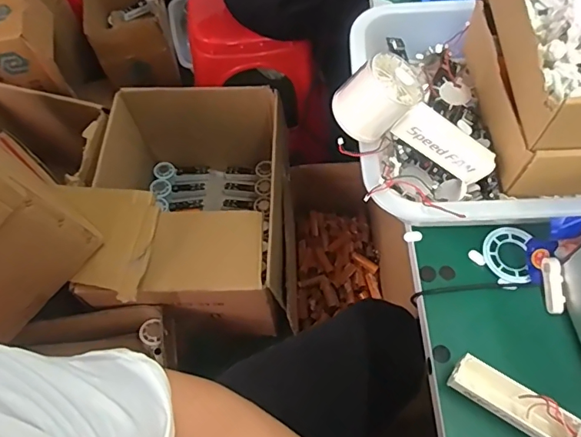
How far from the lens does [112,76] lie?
1.428 meters

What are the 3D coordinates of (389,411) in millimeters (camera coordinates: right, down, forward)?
(133, 260, 645)

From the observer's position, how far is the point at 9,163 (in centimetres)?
67.4

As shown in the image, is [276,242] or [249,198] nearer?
[276,242]

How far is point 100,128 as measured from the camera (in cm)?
107.9

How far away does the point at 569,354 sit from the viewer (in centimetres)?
42.8

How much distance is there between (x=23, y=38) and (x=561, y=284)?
1.304 m

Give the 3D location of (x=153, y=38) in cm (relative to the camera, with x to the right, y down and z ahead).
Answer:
(-39.9, -52.4, 139.1)

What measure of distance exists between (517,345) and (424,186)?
169mm

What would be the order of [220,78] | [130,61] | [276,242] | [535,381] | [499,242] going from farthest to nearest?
[130,61]
[220,78]
[276,242]
[499,242]
[535,381]

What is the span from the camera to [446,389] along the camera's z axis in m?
0.417

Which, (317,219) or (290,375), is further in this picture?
(317,219)

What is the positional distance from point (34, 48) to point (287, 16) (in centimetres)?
69.5

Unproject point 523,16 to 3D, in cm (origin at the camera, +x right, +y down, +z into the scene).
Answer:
(19.6, -16.9, 40.2)

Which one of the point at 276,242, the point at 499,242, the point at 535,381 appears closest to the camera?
the point at 535,381

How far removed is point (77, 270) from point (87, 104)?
0.429 metres

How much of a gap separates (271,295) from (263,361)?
28.9cm

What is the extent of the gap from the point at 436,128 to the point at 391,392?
381 mm

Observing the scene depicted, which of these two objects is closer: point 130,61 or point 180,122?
point 180,122

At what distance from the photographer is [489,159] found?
43.4cm

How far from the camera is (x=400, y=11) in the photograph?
1.682 feet

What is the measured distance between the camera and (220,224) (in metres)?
0.999

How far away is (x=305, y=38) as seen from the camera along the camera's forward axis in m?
1.039
